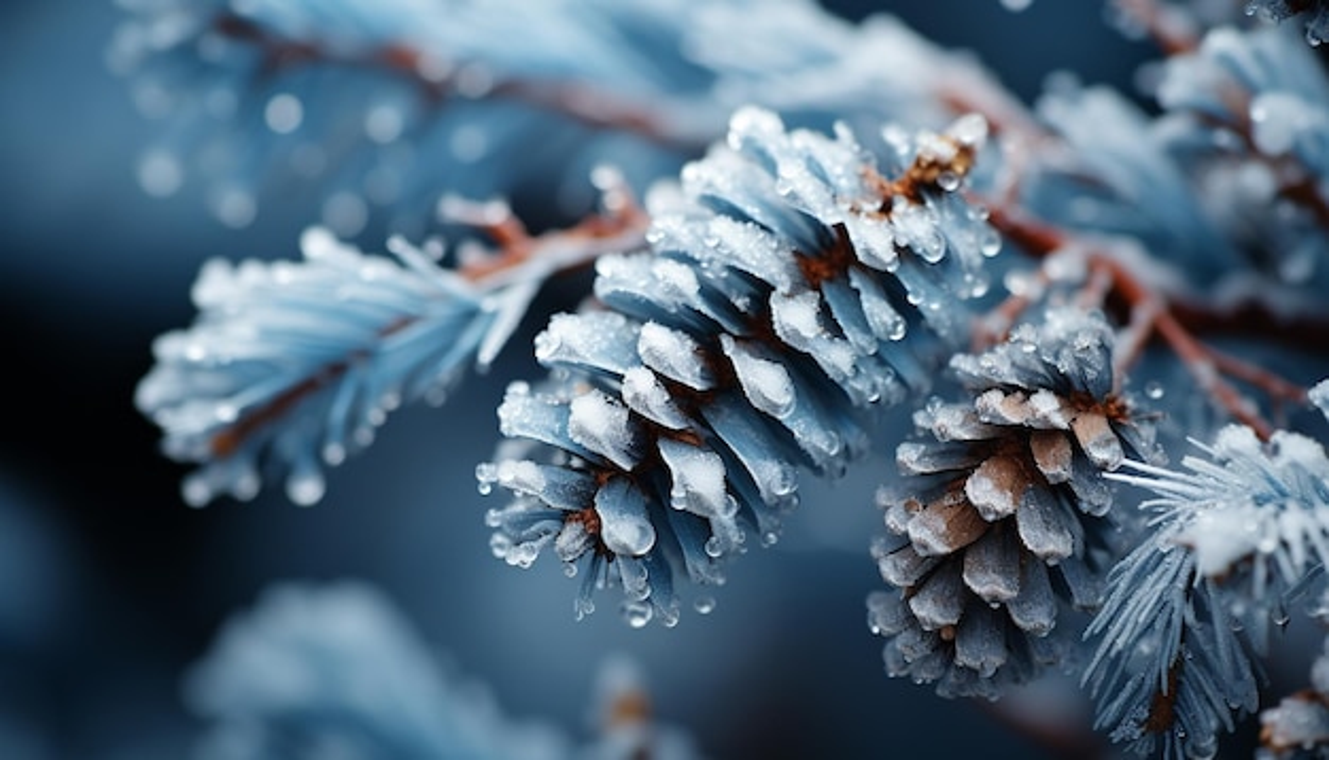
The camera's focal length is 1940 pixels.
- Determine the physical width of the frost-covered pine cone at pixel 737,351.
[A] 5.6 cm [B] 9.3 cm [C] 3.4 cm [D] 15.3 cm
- [C]
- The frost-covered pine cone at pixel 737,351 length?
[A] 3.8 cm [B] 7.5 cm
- [B]
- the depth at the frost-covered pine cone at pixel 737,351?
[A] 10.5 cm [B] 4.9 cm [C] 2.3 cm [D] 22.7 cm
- [D]
